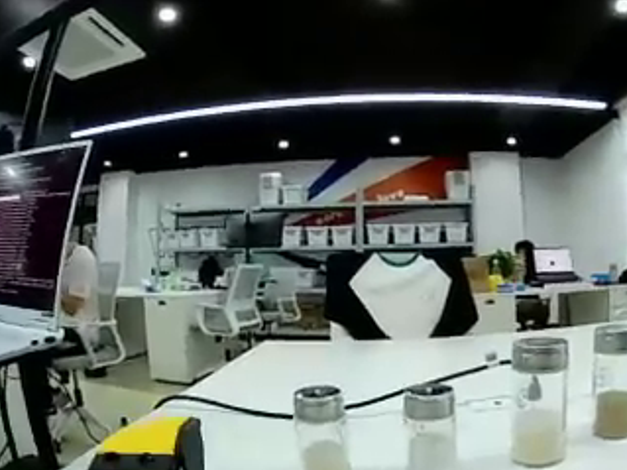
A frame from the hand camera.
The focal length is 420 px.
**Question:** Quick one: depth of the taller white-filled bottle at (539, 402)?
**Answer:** That's 0.300 meters.

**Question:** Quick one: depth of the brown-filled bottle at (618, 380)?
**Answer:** That's 0.311 meters.

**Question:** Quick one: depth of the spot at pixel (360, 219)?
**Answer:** That's 5.188 meters.

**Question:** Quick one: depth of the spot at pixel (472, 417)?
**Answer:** That's 0.452 meters.

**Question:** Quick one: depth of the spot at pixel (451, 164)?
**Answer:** That's 5.321 meters.

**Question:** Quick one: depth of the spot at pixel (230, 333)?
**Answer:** That's 3.166 meters.

